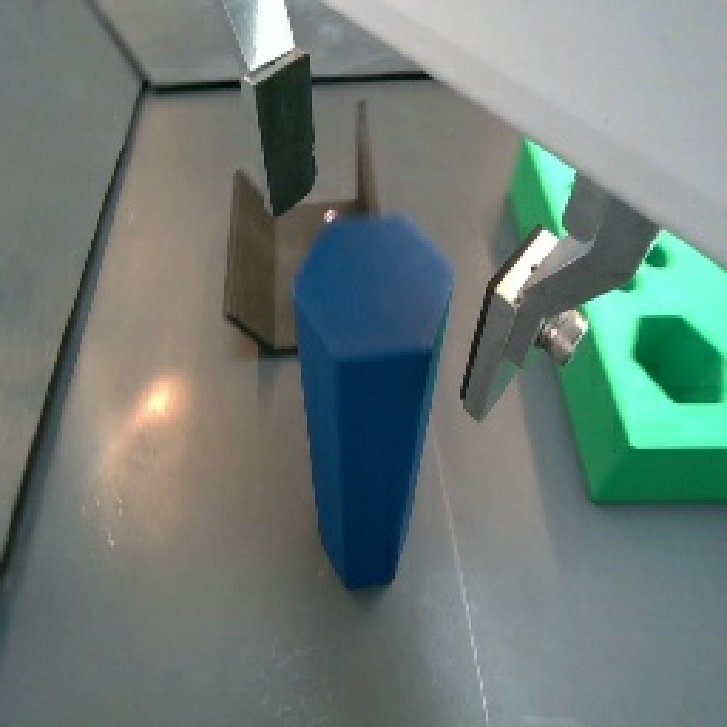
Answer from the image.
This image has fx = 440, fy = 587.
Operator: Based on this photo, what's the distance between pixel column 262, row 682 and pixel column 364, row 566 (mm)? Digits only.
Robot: 66
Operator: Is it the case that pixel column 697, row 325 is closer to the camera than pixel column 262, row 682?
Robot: No
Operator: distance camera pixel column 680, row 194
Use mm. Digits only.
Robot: 61
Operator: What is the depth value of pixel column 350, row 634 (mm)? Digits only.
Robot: 227
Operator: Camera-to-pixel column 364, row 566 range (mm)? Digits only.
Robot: 220
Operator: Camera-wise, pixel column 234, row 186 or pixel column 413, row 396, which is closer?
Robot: pixel column 413, row 396
